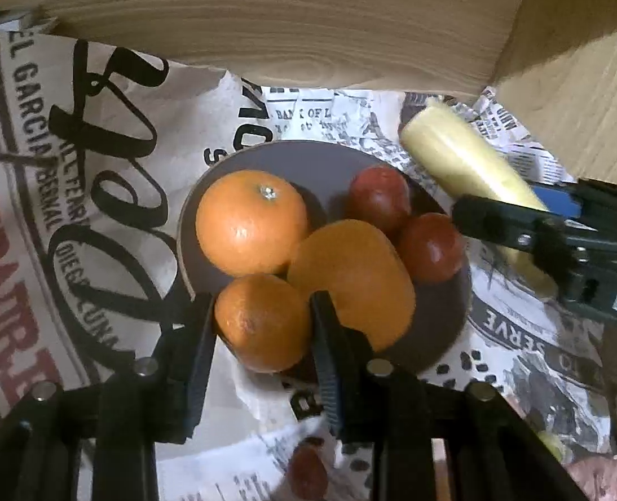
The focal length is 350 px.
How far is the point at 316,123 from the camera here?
0.325 m

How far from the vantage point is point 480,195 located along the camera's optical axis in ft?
0.480

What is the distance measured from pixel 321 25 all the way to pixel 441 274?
232mm

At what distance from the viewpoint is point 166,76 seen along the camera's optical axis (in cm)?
18.3

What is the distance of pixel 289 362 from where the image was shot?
109mm

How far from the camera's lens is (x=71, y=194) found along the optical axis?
0.169m

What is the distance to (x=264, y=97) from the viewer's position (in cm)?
29.2

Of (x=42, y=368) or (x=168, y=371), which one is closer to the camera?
(x=168, y=371)

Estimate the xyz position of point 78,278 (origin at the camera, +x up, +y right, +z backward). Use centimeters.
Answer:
(-2.0, -13.3, -17.1)

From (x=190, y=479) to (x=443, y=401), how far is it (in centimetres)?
12.4

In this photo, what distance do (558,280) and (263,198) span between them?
0.142 m

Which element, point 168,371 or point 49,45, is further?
point 49,45

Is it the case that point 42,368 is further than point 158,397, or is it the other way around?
point 42,368

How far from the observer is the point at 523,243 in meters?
0.123

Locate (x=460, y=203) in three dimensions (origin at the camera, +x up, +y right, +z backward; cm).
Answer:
(1.9, 6.9, -14.5)

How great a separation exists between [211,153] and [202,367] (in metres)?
0.202

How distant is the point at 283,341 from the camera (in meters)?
0.104

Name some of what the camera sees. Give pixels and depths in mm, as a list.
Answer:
- small orange [262,322]: 102 mm
- plate [439,329]: 199 mm
